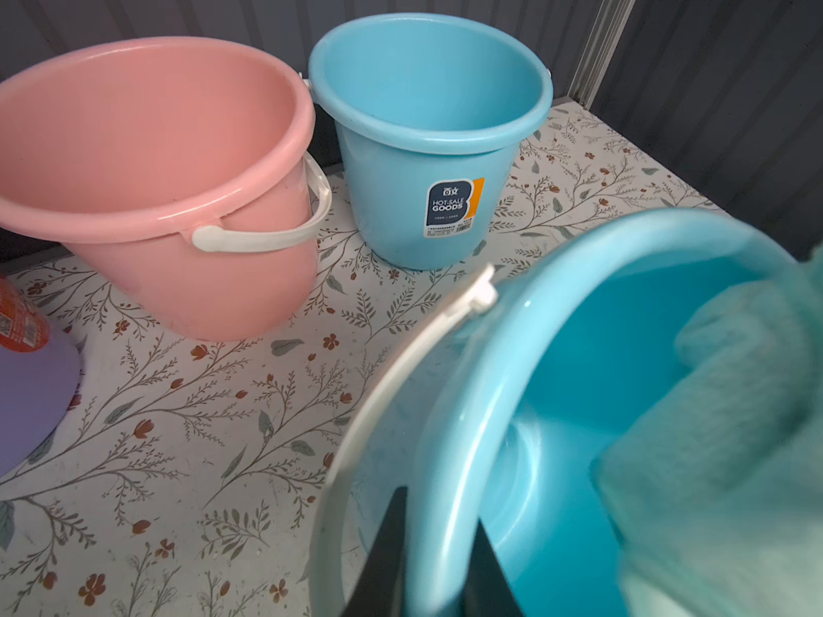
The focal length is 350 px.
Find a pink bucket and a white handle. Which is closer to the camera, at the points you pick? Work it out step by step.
Pink bucket: at (131, 152), depth ≈ 30.7 cm
White handle: at (214, 238), depth ≈ 20.3 cm
Compare the depths: 20.3 < 30.7
Answer: white handle
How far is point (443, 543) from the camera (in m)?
0.061
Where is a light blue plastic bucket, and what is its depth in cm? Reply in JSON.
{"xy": [433, 91], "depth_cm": 39.7}
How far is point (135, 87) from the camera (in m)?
0.287
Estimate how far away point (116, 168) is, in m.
0.302
